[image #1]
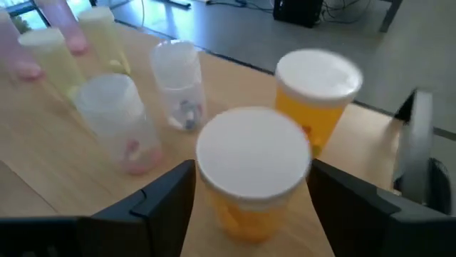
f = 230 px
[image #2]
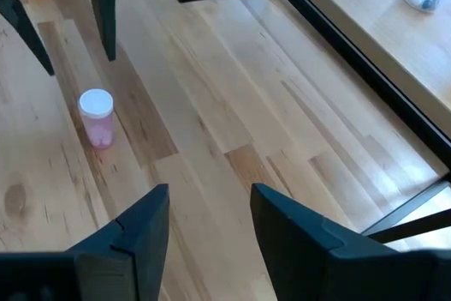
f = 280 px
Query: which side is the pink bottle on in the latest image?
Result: Left
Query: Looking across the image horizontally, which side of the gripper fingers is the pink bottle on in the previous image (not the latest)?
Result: Left
